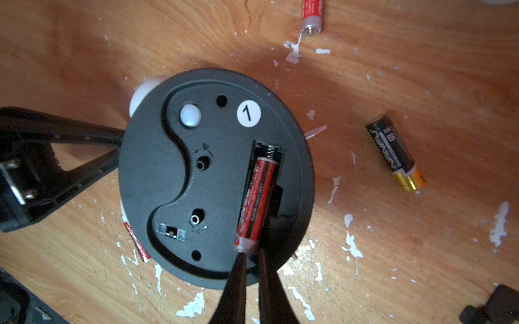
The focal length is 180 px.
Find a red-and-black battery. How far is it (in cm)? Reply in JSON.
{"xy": [263, 178], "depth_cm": 9.4}
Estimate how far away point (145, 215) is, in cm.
10.9
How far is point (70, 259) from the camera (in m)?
0.21
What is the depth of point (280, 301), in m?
0.07
